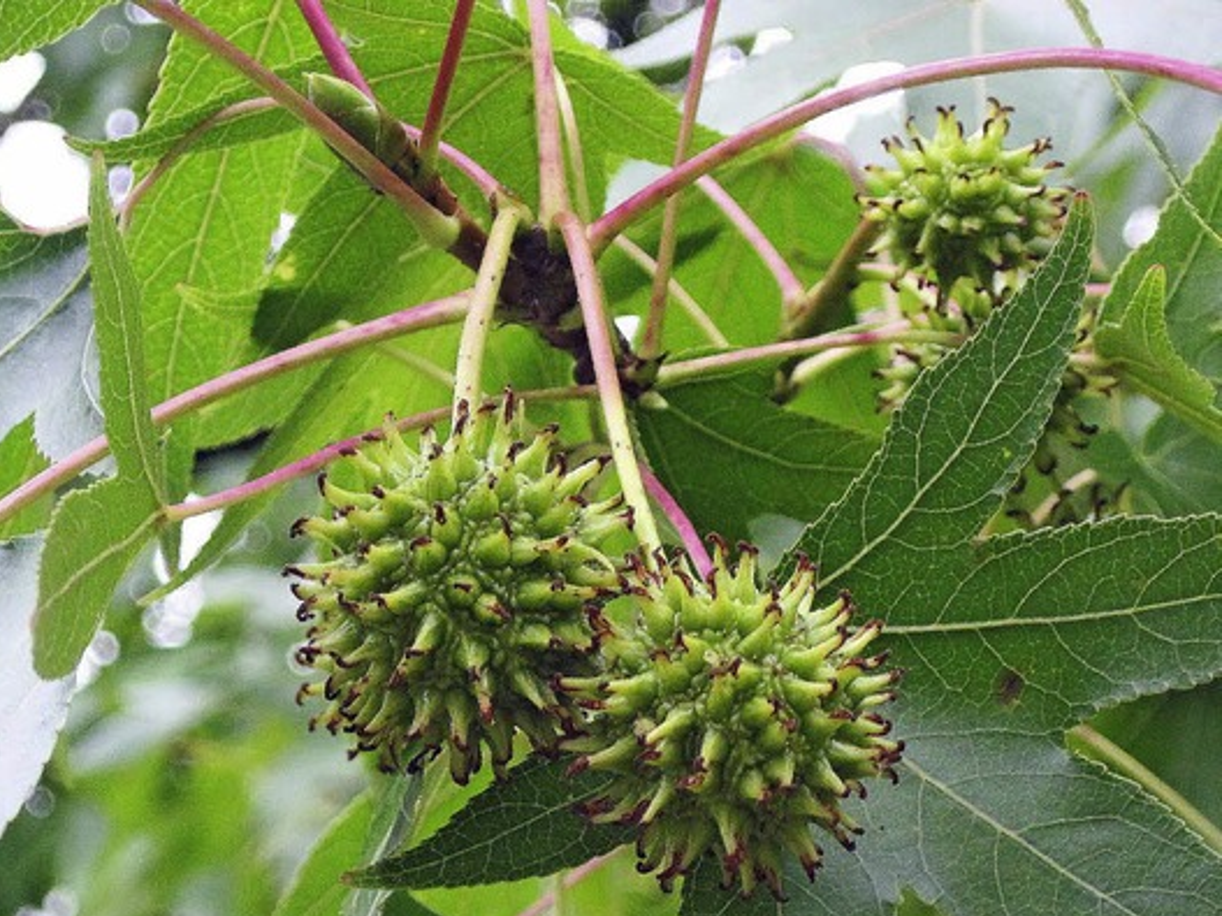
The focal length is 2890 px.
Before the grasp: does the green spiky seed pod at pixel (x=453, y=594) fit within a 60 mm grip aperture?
Yes.

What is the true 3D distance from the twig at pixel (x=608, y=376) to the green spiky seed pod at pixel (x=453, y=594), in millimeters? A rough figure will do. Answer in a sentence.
The 3D distance between the twig at pixel (x=608, y=376) and the green spiky seed pod at pixel (x=453, y=594) comes to 31 mm.

